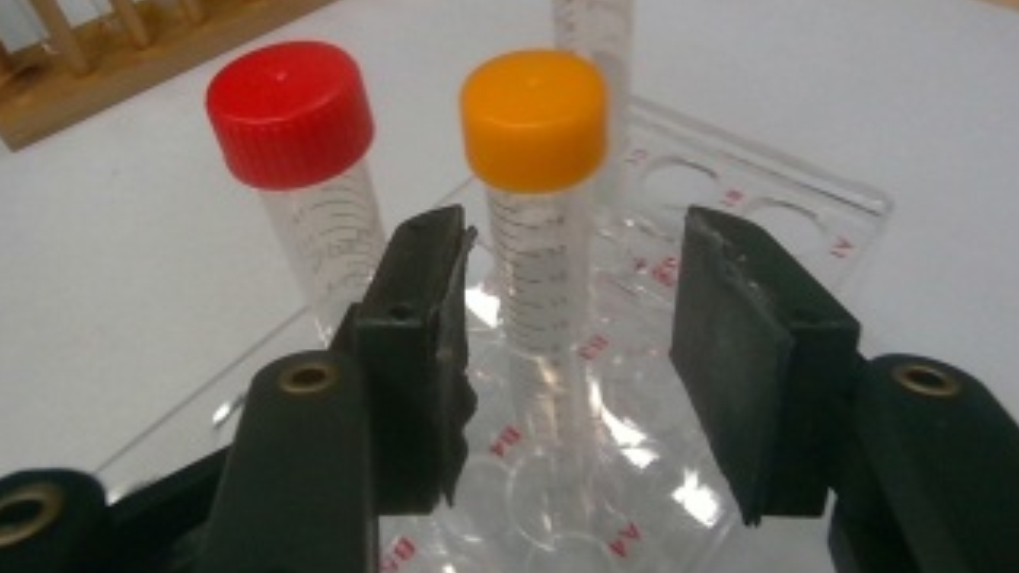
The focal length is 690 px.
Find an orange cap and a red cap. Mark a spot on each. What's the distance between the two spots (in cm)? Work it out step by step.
Orange cap: pixel (533, 97), depth ≈ 9.4 cm
Red cap: pixel (288, 109), depth ≈ 8.7 cm
Offset in the image plane ≈ 3.1 cm
Depth offset = 9.4 - 8.7 = 0.7 cm
Distance = √(offset in the image plane² + depth offset²) = √(3.1² + 0.7²) = 3.2 cm
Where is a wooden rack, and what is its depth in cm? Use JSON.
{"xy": [39, 87], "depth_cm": 32.5}
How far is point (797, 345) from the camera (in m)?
0.070
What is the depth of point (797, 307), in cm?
7.3
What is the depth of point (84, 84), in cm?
32.3
